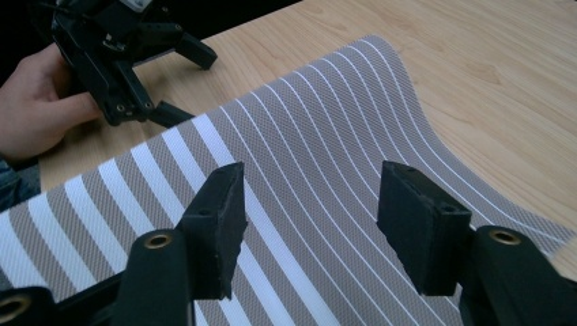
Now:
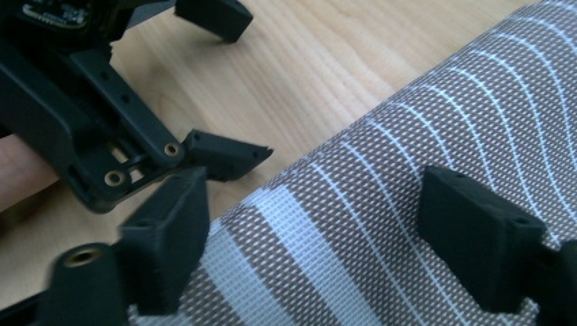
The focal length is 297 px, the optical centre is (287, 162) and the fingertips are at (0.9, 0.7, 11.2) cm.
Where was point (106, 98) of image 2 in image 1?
[126, 79]
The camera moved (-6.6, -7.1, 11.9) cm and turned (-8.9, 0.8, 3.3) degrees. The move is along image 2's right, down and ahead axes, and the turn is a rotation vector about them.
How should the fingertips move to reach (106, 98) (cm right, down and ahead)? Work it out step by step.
Same point in image 1: (126, 79)
Lens distortion: small
Without the rotation = (126, 79) rotated by (8.9, -0.8, -3.3) degrees = (105, 36)
Disparity in y = 36 - 98 = -62 px
Pixels from centre = 36 - 162 = -126 px
Depth = (focal length × move down - pixels from centre × move ahead) / disparity = (297 × (-7.1) - (-126) × 11.9) / (-62) = (-2108.7 - (-1499.4)) / (-62) = -609.3 / (-62) = 9.8 cm
Right of the camera = (x - centre x) × depth / focal length = (106 - 287) × 9.8 / 297 = -6.0 cm
Down from the camera = (y - centre y) × depth / focal length = (98 - 162) × 9.8 / 297 = -2.1 cm
From the fingertips = (right, down, depth) - fingertips = (-6.0, -2.1, 9.8) - (0.9, 0.7, 11.2) = (-6.9, -2.8, -1.4) cm
If I closed now, would that point be between the fingertips? no
